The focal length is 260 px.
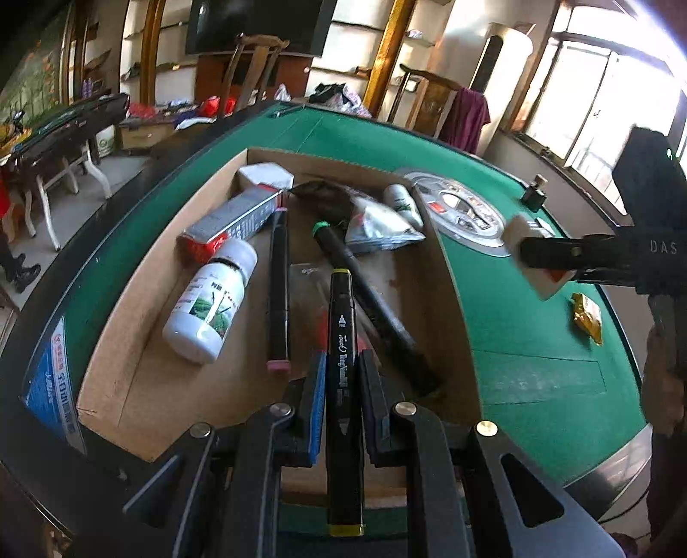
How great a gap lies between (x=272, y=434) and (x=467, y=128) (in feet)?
4.814

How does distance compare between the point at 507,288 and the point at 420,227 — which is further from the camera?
the point at 507,288

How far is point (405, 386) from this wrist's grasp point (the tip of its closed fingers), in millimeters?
53

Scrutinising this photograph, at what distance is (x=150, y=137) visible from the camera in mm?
1555

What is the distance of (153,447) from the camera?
97 millimetres

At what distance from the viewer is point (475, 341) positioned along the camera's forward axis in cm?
20.5

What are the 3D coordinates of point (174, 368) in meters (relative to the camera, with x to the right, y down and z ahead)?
(-0.100, 0.047, 0.130)

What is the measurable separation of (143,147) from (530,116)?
10.868 ft

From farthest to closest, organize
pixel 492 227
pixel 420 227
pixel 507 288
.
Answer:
pixel 492 227
pixel 507 288
pixel 420 227

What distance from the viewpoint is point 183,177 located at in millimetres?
262

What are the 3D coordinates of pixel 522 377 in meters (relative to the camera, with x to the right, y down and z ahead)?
(0.164, 0.080, 0.190)

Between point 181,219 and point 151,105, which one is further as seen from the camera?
point 151,105

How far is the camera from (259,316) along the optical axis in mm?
167

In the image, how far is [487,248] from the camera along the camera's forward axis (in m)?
0.314

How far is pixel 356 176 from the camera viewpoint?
11.23 inches

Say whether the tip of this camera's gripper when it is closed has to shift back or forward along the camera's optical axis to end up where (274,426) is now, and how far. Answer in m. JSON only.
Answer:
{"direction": "back", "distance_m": 0.064}

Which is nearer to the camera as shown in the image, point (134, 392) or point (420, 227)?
point (134, 392)

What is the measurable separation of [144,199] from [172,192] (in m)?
0.036

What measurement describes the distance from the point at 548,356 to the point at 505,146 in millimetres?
2101

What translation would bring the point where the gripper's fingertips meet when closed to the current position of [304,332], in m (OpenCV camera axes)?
(-0.024, -0.008, 0.035)

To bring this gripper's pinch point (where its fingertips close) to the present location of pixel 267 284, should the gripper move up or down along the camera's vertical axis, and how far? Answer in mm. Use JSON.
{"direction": "up", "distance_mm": 38}

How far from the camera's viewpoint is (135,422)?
0.101 metres

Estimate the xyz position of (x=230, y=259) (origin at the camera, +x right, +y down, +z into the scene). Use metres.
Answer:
(-0.069, -0.019, 0.152)

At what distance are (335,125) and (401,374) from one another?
57.8 centimetres

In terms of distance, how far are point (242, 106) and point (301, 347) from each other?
1188 mm

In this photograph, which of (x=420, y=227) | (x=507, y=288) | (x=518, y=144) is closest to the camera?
(x=420, y=227)

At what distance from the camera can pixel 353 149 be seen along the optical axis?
0.429 meters
